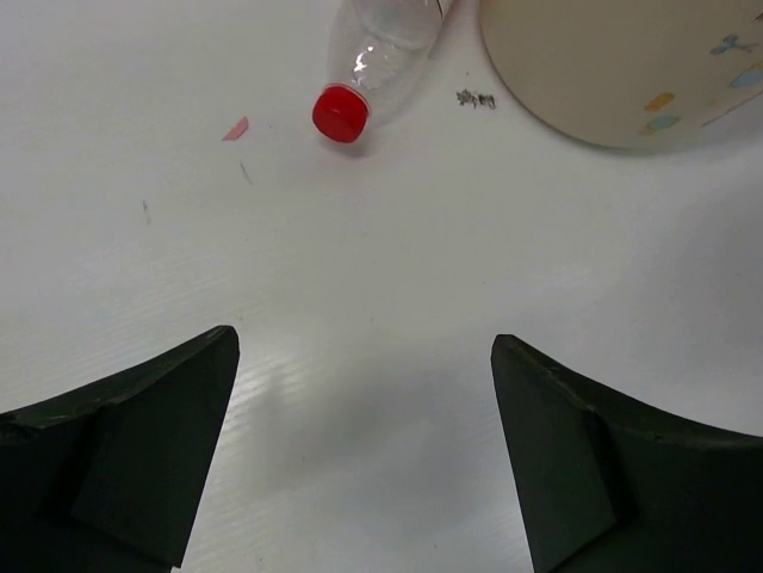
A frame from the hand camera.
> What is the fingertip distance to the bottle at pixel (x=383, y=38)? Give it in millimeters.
The gap is 223 millimeters.
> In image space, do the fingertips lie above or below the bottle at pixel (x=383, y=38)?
In the picture, the fingertips are below the bottle at pixel (x=383, y=38).
